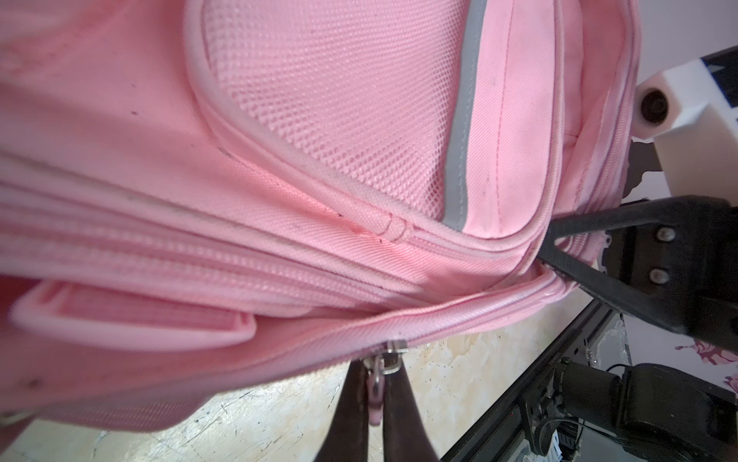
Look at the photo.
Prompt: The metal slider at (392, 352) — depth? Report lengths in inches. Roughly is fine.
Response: 3

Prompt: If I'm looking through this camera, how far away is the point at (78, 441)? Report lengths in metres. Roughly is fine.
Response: 0.13

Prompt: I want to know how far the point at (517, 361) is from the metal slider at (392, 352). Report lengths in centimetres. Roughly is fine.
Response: 34

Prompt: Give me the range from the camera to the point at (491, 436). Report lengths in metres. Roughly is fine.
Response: 0.29

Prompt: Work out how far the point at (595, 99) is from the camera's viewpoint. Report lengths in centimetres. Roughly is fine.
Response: 15

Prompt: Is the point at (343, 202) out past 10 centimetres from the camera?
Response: No.

